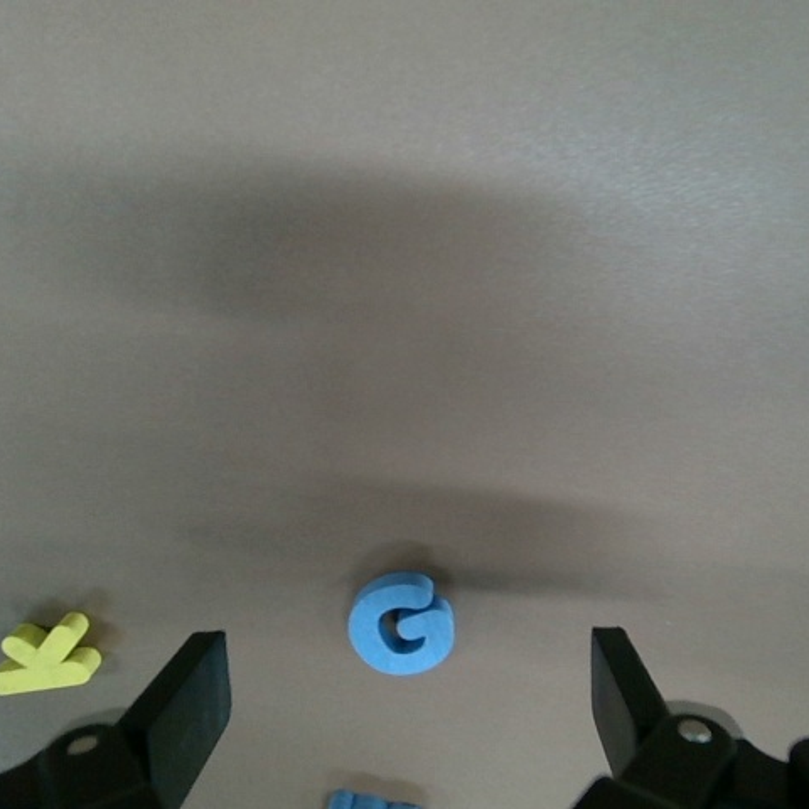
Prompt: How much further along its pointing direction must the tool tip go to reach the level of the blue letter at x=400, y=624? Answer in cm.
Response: Counting only the direction the gripper points, the blue letter at x=400, y=624 is ahead of the jaw tips by 3.1 centimeters.

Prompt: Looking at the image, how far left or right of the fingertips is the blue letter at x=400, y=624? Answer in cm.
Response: Taken left-right from the claw, the blue letter at x=400, y=624 is located 0.4 centimeters to the left.

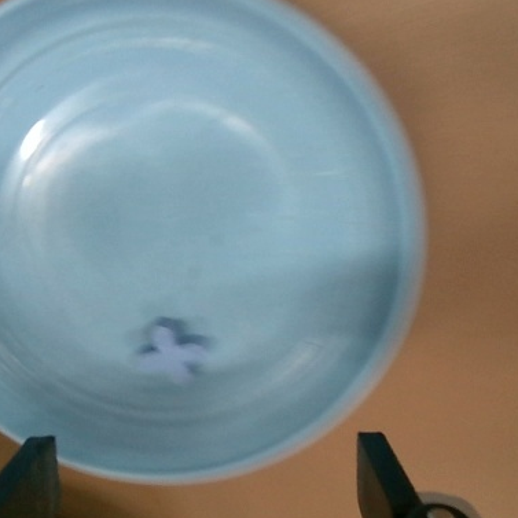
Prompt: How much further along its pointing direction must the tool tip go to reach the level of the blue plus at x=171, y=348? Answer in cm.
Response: Counting only the direction the gripper points, the blue plus at x=171, y=348 is ahead of the jaw tips by 6.8 centimeters.

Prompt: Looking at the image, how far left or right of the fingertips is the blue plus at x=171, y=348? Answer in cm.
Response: Taken left-right from the claw, the blue plus at x=171, y=348 is located 1.9 centimeters to the left.

